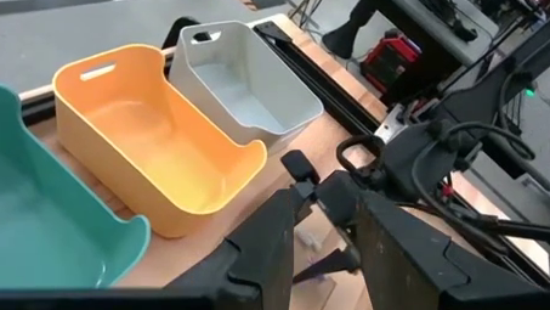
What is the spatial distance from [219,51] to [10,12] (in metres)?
1.501

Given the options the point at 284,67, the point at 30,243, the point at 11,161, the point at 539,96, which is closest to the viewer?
the point at 30,243

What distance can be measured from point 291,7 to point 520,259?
8.735 ft

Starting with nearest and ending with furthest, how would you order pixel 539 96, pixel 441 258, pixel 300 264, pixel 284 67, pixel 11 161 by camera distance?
1. pixel 441 258
2. pixel 11 161
3. pixel 300 264
4. pixel 284 67
5. pixel 539 96

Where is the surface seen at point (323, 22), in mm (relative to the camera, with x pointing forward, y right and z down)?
(3005, 379, -1030)

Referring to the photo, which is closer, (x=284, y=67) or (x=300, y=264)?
(x=300, y=264)

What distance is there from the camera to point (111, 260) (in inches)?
14.07

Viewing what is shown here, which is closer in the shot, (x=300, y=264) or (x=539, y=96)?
(x=300, y=264)

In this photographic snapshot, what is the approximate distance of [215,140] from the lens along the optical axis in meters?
0.478

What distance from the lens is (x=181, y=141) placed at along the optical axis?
494 mm

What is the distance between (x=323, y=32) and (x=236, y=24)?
245.4 centimetres

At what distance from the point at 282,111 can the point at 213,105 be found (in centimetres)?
13.7

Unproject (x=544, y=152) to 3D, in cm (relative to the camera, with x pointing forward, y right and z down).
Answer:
(97.0, 68.9, -0.6)

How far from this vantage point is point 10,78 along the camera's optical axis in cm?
144.7

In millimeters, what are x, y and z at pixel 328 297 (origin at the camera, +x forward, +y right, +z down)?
(465, 63, 166)

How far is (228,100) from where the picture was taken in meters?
0.590

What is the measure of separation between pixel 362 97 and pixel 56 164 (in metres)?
0.596

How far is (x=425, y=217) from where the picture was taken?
2.161 ft

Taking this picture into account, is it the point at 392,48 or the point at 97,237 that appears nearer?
the point at 97,237

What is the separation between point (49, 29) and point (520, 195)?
3146mm

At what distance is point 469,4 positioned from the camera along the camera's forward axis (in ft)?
4.043

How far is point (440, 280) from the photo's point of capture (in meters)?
0.061

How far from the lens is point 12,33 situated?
1.576 metres
